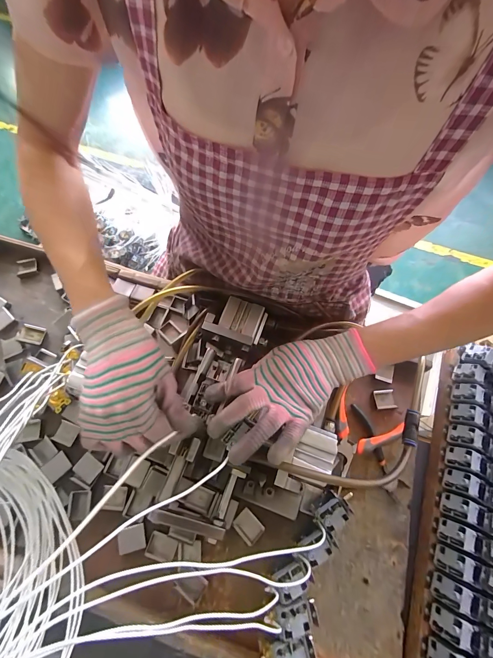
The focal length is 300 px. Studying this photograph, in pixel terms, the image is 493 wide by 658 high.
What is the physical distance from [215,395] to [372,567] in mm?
282

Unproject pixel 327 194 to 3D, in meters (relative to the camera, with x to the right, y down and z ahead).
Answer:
(0.062, -0.103, 0.232)

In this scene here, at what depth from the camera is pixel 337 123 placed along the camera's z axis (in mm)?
197

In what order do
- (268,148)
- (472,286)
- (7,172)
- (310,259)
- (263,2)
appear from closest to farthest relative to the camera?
(263,2) → (268,148) → (310,259) → (472,286) → (7,172)

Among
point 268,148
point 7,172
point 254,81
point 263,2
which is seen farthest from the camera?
point 7,172

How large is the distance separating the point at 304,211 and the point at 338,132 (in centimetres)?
6.1

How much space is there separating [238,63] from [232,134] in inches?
1.60

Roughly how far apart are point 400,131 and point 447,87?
0.029 m

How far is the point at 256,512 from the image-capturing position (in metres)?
0.380

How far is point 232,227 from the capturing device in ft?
0.990

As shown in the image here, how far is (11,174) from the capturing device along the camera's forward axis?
1667 millimetres

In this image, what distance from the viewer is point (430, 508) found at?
37.5 centimetres

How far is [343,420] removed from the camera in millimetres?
414

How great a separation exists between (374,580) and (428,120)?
0.459 meters

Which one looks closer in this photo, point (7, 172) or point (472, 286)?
point (472, 286)

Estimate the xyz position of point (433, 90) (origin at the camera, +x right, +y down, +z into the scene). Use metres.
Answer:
(0.105, -0.134, 0.171)

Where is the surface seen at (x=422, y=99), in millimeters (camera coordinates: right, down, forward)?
(102, -132, 175)

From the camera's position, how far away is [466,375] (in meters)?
0.408

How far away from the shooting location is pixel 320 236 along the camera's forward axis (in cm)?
26.1

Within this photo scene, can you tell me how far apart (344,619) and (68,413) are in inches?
16.44

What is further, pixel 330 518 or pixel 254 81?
pixel 330 518

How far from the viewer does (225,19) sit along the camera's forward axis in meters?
0.178

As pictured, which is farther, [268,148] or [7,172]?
[7,172]
